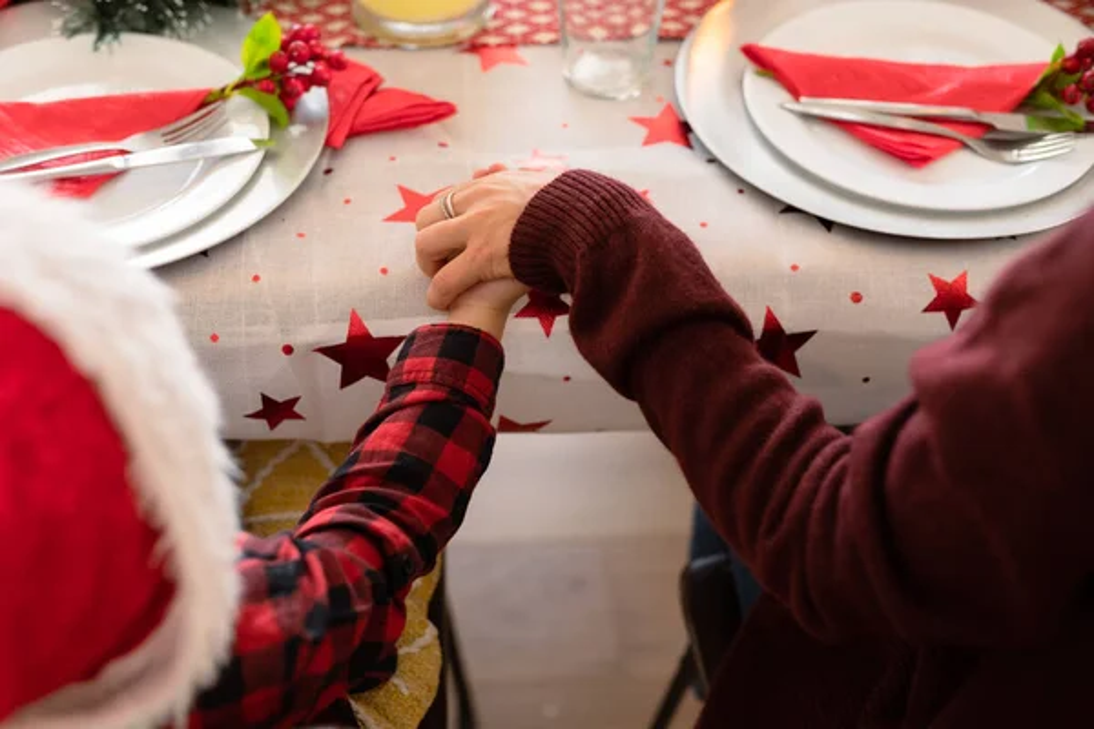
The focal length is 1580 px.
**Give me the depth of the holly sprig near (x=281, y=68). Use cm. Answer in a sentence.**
The camera is separated from the holly sprig near (x=281, y=68) by 104.3 cm.

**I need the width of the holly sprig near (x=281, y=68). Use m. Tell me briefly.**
The holly sprig near (x=281, y=68) measures 0.062 m across.

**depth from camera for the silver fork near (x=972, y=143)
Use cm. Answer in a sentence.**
The range from the camera to the silver fork near (x=972, y=143) is 103.1 cm.

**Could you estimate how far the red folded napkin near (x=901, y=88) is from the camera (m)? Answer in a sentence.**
The camera sees the red folded napkin near (x=901, y=88) at a depth of 1.069 m.

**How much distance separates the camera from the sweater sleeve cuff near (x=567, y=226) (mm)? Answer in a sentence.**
From the lens, the sweater sleeve cuff near (x=567, y=226) is about 958 mm away.

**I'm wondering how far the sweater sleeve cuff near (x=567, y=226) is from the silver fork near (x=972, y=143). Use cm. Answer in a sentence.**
The direct distance between the silver fork near (x=972, y=143) and the sweater sleeve cuff near (x=567, y=226) works out to 28.2 cm.

